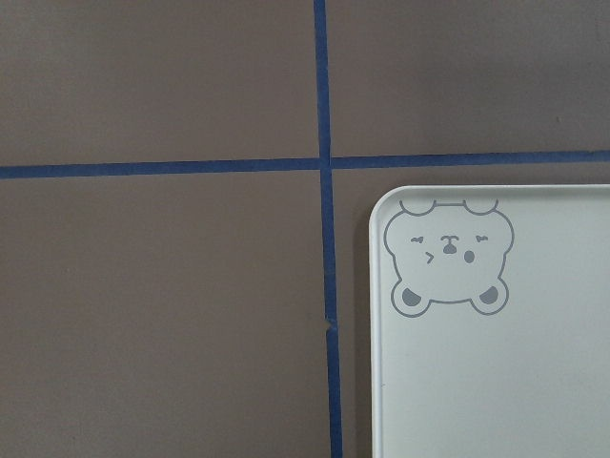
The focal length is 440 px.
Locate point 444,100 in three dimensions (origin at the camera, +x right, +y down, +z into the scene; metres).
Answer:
(0.119, -0.112, 0.380)

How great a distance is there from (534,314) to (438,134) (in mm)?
176

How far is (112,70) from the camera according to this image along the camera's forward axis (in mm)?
363

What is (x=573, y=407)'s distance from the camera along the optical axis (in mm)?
384

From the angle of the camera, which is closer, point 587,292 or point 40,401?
point 40,401

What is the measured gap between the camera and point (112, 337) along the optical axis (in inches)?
14.27

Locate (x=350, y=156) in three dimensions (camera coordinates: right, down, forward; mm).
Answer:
(38, -63, 375)

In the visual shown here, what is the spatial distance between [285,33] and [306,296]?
221 mm

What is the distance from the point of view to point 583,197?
1.263 feet

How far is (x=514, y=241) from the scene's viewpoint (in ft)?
1.251

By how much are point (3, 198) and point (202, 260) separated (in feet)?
0.550

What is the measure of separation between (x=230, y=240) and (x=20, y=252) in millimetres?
169

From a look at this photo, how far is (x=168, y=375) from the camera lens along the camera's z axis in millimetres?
365

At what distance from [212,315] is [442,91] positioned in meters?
0.272

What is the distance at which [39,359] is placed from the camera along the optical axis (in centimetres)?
35.9

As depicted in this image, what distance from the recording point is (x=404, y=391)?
1.225ft

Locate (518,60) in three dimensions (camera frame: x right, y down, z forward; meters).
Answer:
(0.184, -0.148, 0.384)

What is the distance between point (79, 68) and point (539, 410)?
48.3 cm

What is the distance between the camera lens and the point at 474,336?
0.378 m
